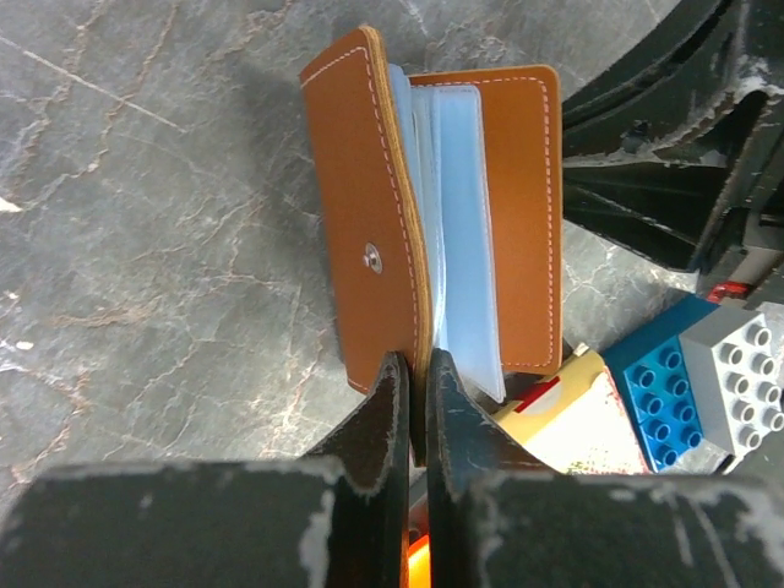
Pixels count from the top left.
Gripper fingertips — closer to the wallet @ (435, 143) or the blue block? Answer in JSON.
=> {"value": "wallet"}
